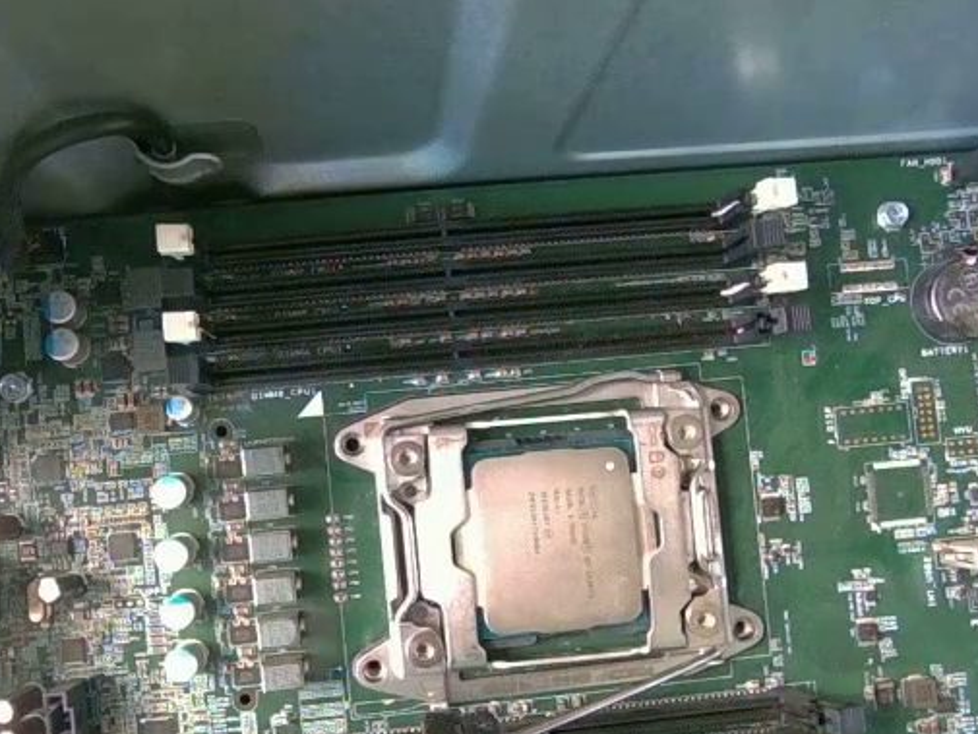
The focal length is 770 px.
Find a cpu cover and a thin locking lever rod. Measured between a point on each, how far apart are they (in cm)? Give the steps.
Cpu cover: pixel (703, 525), depth ≈ 18.8 cm
Thin locking lever rod: pixel (614, 700), depth ≈ 19.0 cm
Gap across the image ≈ 4.9 cm
Depth gap = 19.0 - 18.8 = 0.2 cm
Distance = sqrt(gap across the image^2 + depth gap^2) = sqrt(4.9^2 + 0.2^2) = 4.9 cm
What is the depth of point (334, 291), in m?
0.191
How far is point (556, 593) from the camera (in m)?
0.183
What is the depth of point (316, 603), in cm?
18.9
